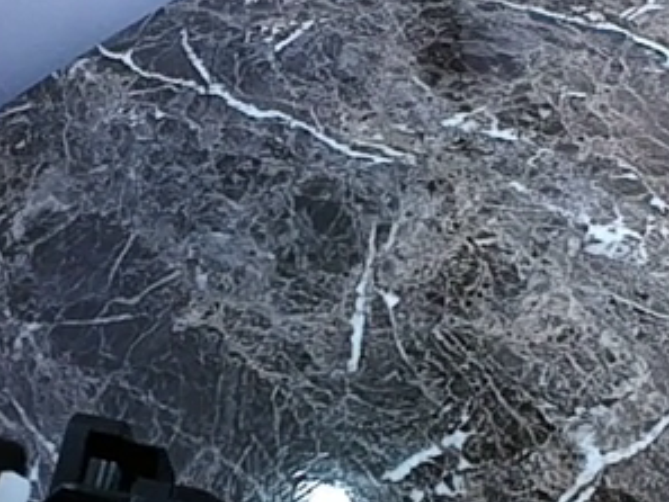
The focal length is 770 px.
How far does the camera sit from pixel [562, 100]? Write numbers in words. seventeen inches
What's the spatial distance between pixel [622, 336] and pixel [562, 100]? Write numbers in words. six inches
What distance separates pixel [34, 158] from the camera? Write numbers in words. nineteen inches
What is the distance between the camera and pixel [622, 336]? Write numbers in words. thirteen inches
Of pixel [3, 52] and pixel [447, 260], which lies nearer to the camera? pixel [447, 260]
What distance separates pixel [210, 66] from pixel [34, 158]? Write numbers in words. five inches
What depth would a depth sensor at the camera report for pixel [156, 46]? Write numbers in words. twenty-two inches
